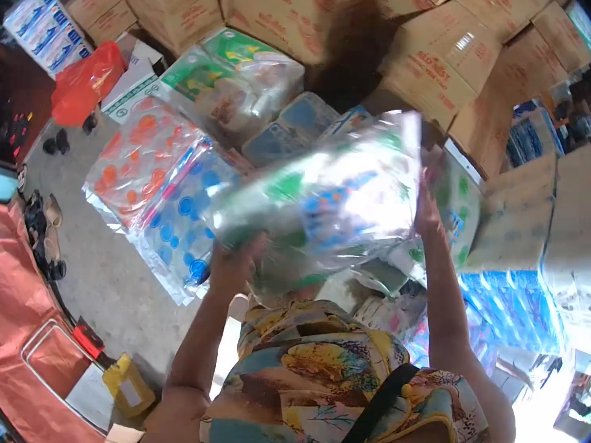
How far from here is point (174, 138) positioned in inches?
18.78

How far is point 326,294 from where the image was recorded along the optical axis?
1259 millimetres

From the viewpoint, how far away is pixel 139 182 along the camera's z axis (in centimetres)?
47.1

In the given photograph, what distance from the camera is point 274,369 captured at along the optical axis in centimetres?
22.6

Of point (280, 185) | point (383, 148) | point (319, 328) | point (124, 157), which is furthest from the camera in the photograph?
point (124, 157)

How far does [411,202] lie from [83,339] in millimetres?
1804

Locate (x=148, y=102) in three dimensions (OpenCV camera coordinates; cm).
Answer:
(-36.0, -30.1, 47.4)

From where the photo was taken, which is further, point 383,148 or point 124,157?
point 124,157

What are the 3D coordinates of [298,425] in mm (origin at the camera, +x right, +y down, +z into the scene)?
(7, 167, 149)

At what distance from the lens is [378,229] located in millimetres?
351

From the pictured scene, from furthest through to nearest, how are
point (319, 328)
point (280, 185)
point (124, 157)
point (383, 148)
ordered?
point (124, 157) → point (319, 328) → point (383, 148) → point (280, 185)

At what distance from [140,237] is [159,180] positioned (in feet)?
0.567

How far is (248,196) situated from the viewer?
26.3cm

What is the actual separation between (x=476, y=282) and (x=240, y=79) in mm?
999

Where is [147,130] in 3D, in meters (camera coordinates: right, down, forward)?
(-0.343, -0.218, 0.468)

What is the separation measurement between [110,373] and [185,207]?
136.7 centimetres

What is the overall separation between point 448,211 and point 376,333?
40.0cm

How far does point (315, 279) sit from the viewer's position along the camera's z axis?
0.371 m

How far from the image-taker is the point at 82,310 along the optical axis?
107.5 centimetres

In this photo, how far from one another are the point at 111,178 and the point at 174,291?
0.315 meters

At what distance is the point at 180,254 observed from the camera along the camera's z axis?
19.16 inches
